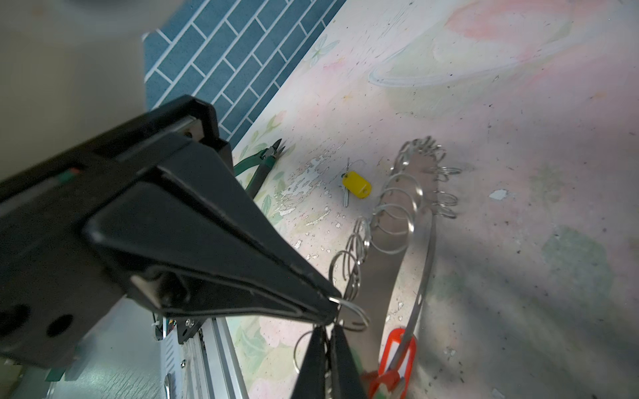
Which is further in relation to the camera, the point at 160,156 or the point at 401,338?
the point at 401,338

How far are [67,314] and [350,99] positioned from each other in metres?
0.40

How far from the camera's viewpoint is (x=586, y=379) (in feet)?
0.42

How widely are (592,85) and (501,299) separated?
7.51 inches

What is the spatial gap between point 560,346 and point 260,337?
0.27 metres

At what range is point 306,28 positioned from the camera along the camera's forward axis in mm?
634

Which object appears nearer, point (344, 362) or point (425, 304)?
point (344, 362)

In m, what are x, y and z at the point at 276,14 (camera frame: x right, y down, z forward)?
(-0.126, -0.470, 0.583)

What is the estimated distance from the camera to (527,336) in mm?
147

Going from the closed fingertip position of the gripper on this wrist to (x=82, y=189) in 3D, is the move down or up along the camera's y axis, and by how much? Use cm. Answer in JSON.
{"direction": "up", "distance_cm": 5.5}

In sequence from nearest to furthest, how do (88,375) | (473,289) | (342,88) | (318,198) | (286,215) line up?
(473,289), (318,198), (286,215), (342,88), (88,375)

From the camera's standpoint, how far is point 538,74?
0.726 ft

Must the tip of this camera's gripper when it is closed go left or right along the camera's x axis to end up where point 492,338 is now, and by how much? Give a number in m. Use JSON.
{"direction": "right", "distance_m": 0.117}

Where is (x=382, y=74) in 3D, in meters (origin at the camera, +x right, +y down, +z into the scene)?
(0.094, -0.203, 0.365)

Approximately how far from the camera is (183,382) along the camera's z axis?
309 millimetres

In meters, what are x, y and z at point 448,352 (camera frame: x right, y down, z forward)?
(0.091, 0.099, 0.166)

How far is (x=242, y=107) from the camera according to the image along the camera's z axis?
62.5cm

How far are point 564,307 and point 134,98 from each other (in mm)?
247

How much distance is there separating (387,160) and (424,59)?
0.543ft

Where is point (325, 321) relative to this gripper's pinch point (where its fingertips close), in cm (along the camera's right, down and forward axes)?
(0.1, -1.1, -1.0)

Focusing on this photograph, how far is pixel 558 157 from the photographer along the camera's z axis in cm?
18.2

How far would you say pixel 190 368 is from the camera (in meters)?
0.31

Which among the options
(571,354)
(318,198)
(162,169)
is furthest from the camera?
(318,198)

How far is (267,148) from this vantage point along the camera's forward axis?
447 millimetres

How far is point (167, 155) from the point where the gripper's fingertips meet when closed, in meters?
0.09

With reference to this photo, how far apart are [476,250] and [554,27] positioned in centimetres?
24.3
